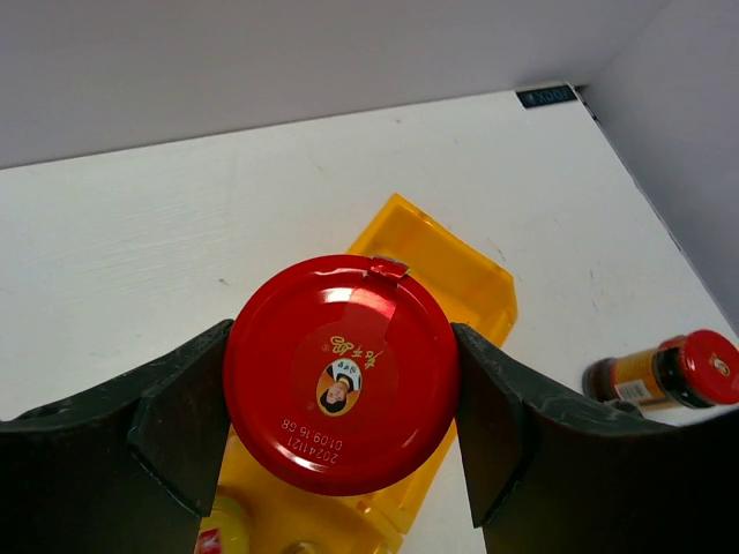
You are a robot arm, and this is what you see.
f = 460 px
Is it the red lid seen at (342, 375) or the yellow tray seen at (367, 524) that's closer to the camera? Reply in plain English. Going with the red lid.
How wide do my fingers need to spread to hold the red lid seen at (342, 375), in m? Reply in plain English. I'd estimate 0.064 m.
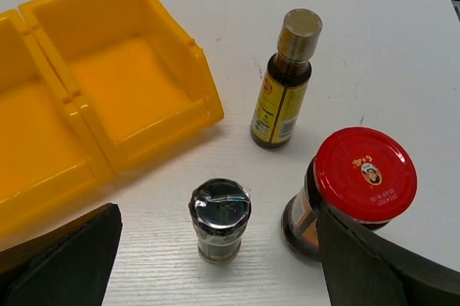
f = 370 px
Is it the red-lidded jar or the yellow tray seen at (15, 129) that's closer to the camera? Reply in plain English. Going with the red-lidded jar.
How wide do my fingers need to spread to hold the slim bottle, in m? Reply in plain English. I'd estimate 0.034 m.
